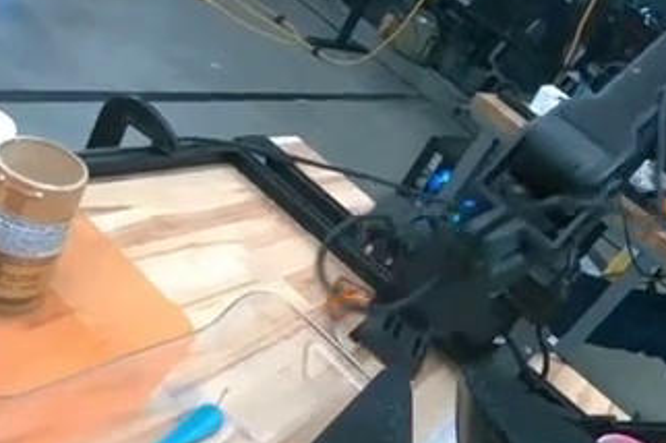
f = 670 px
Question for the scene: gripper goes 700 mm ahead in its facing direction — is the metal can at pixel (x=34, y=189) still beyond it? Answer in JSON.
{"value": false}
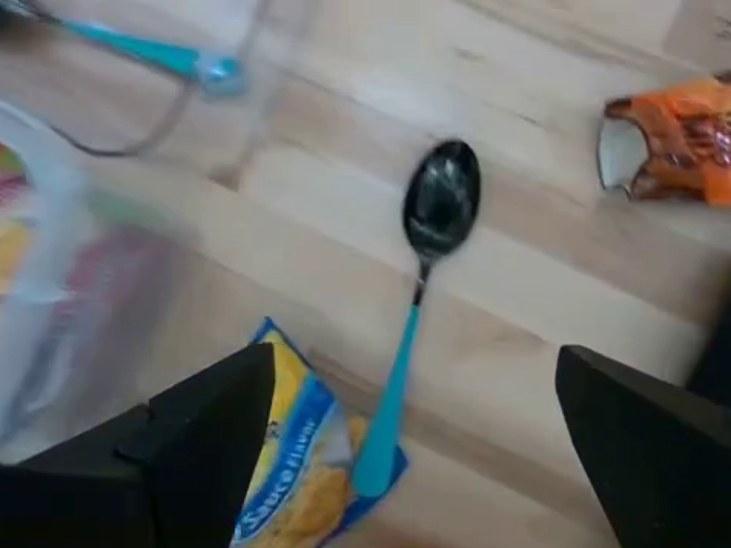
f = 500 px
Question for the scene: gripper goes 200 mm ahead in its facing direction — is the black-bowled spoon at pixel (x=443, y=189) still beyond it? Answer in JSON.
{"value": false}
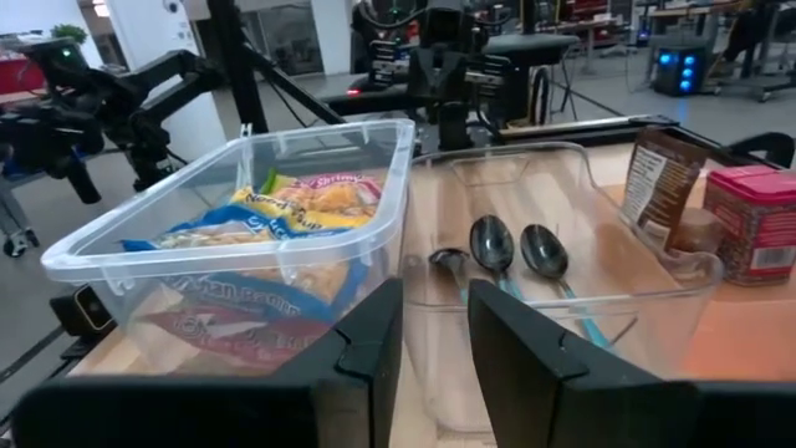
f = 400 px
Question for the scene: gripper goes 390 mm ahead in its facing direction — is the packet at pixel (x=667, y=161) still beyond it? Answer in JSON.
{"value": false}
